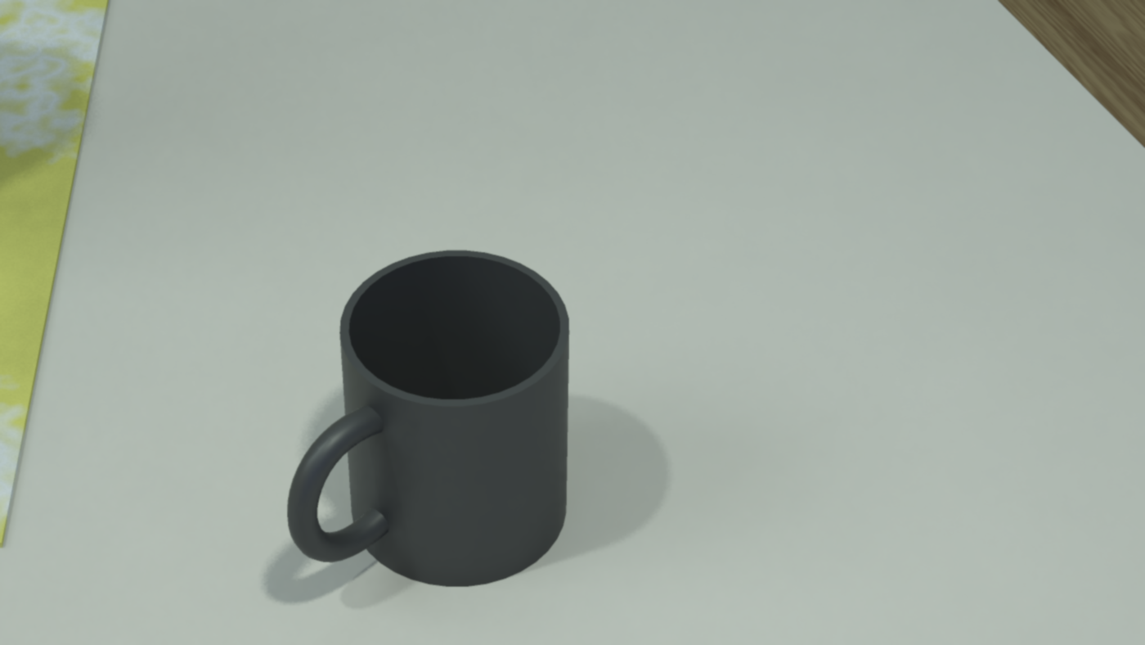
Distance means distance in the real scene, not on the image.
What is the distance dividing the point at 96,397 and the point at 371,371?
11.9 cm

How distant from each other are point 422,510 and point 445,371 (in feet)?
0.230

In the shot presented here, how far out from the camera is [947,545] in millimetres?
883

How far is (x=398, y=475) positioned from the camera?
2.743 ft

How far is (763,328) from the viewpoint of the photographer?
0.963m

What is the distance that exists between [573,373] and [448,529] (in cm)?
11.6

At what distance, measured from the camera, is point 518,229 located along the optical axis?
1003mm

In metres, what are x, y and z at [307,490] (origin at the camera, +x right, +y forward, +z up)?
(-0.084, 0.813, -0.053)

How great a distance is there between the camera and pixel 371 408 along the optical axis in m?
0.823

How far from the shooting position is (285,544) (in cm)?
88.0

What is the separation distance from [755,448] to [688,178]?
5.99 inches

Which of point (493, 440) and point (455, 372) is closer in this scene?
point (493, 440)

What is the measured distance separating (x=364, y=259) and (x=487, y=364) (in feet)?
0.375

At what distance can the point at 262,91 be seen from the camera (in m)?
1.065

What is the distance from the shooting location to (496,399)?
0.811 m

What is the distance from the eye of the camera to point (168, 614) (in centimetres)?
85.6

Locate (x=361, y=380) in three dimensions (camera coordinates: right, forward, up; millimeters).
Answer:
(-68, 820, -18)

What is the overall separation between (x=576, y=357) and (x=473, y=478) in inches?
5.07

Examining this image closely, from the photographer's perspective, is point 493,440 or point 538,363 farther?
point 538,363

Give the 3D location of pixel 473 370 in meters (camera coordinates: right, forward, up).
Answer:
(-0.034, 0.897, -0.017)
